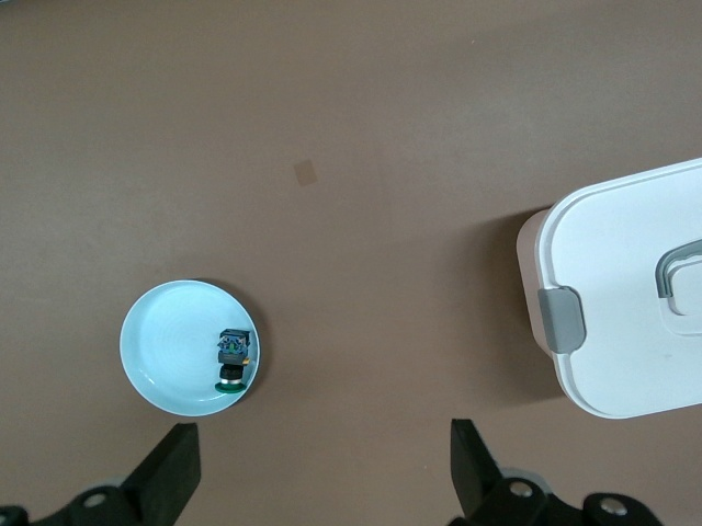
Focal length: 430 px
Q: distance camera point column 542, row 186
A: Approx. 543 mm.
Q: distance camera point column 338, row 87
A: Approx. 534 mm.
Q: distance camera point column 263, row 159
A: Approx. 545 mm.
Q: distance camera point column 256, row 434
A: Approx. 587 mm.
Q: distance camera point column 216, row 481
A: Approx. 596 mm.
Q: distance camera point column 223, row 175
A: Approx. 549 mm.
